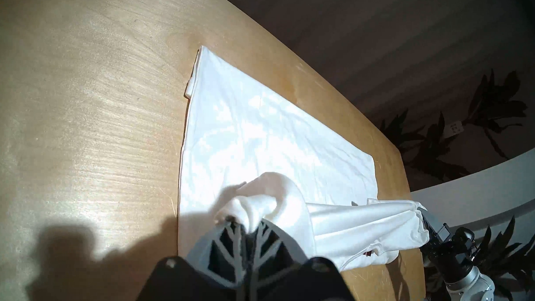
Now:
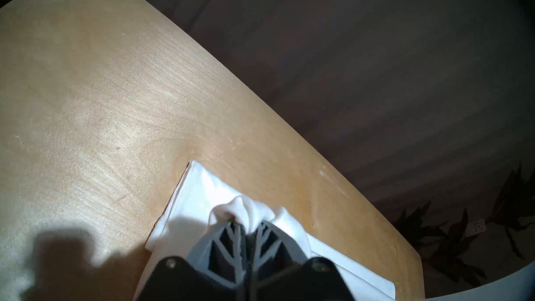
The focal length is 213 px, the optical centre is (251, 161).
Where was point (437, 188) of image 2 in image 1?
[413, 97]
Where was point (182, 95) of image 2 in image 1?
[182, 5]
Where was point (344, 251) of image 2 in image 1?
[325, 124]
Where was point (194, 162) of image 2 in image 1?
[203, 46]
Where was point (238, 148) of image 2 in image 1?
[230, 42]
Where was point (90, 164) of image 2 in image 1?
[137, 46]
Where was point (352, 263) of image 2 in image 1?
[332, 134]
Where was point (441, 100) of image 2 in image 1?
[405, 10]
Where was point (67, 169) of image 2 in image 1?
[123, 48]
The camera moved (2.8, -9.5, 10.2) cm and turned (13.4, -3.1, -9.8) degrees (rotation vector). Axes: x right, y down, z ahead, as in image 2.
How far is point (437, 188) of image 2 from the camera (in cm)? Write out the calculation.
Same point in image 1: (413, 97)
Lens distortion: too large to triangulate
Depth by eye ≈ 112.8 cm
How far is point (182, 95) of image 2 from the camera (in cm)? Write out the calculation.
Same point in image 1: (182, 5)
Lens distortion: too large to triangulate
Depth by eye ≈ 24.1 cm
